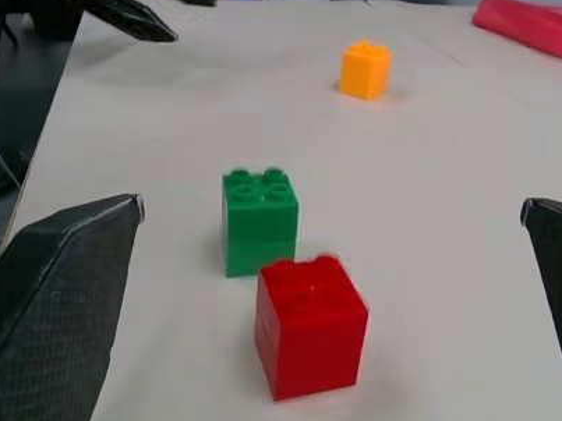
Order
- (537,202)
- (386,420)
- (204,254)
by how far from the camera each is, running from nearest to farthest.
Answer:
(537,202) < (386,420) < (204,254)

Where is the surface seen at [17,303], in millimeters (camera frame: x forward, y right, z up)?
(62, -29, -10)

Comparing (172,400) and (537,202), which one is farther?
(172,400)

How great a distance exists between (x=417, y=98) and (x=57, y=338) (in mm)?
420

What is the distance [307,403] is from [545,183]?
22.7cm

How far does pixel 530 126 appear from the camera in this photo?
41.3 cm

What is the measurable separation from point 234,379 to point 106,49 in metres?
0.398

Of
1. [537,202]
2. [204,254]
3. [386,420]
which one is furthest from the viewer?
[204,254]

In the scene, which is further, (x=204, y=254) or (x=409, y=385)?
(x=204, y=254)

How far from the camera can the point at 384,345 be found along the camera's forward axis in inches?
8.30

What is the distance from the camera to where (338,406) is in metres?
0.187

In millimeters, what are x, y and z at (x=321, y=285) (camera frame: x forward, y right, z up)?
(181, 13, -24)

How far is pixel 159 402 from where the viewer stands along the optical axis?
0.185 m

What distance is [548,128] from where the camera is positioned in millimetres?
409

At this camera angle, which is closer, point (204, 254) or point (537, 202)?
point (537, 202)

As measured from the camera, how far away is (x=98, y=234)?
0.082 m

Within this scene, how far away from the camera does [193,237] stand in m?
0.264

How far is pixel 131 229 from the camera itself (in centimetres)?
9.9

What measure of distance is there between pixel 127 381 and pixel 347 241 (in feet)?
0.400

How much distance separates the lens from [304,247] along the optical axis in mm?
263

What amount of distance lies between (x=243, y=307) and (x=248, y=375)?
3.5 centimetres

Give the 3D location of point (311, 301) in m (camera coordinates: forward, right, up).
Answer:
(0.175, 0.010, -0.028)

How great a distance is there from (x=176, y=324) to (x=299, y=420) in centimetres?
6.2
